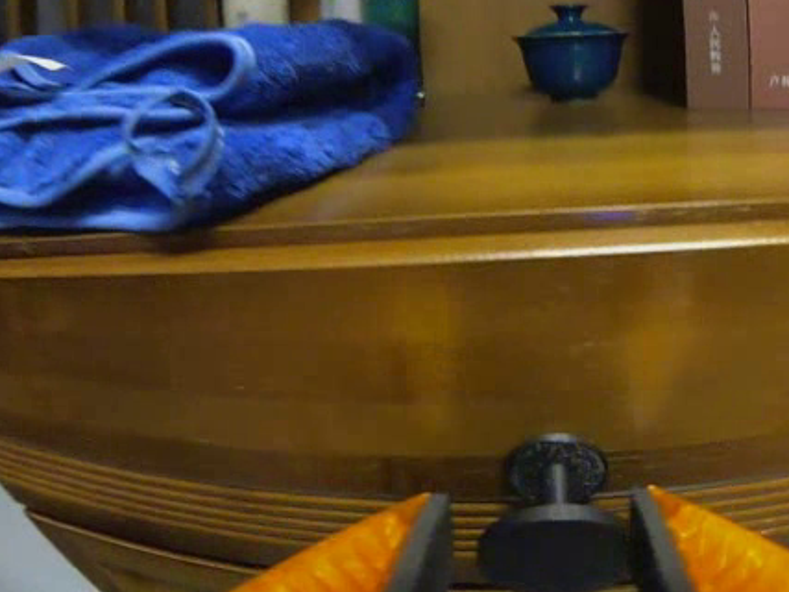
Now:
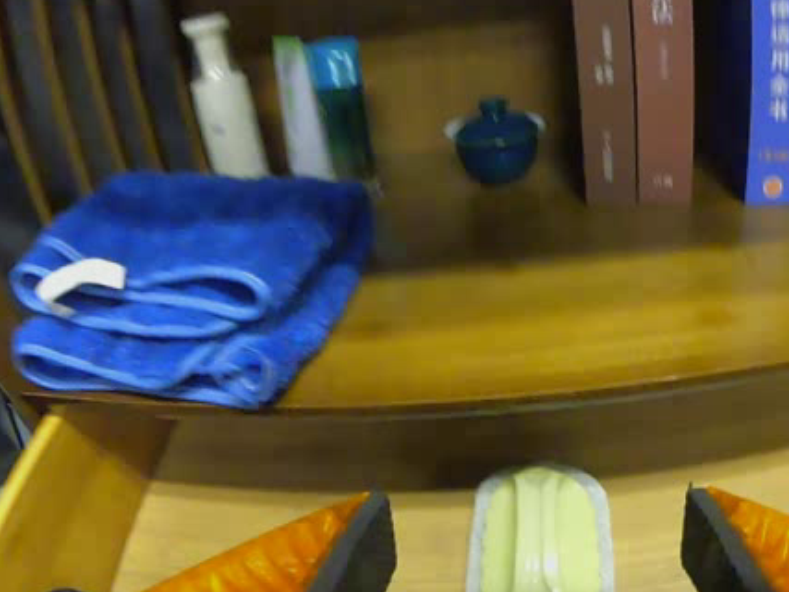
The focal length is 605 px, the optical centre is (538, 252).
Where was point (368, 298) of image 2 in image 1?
[399, 154]
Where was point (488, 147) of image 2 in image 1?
[562, 39]
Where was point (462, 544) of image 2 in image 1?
hidden
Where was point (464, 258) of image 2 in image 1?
[536, 134]
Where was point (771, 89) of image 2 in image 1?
out of view
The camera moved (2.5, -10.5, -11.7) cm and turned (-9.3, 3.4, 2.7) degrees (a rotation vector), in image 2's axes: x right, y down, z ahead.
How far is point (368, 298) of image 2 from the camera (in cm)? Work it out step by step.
Match in image 1: (399, 154)
Lens distortion: too large to triangulate
Depth by eye ~ 33.0 cm
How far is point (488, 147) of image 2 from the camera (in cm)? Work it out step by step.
Match in image 1: (562, 39)
Lens distortion: too large to triangulate
Depth by eye ~ 42.8 cm
